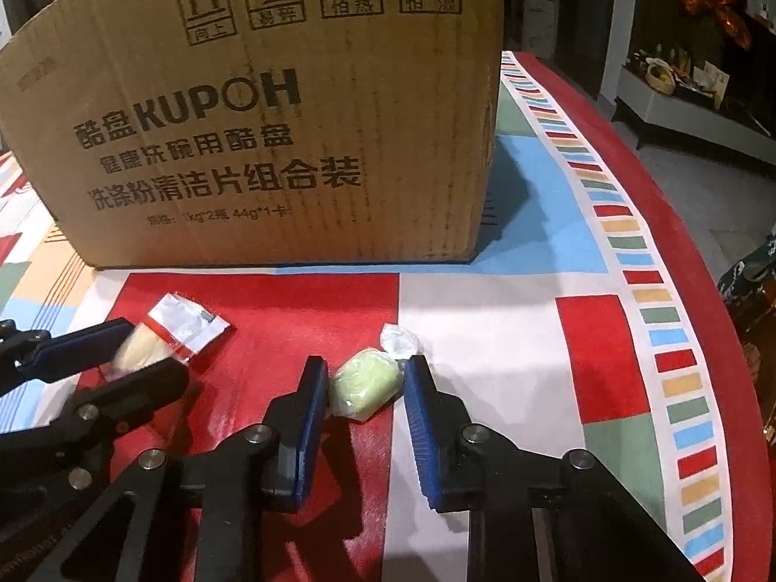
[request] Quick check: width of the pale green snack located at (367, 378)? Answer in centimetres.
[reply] 2
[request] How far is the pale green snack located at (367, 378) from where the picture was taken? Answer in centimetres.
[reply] 12
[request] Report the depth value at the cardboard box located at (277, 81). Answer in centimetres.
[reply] 10
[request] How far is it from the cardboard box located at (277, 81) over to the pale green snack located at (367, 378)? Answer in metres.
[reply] 0.10
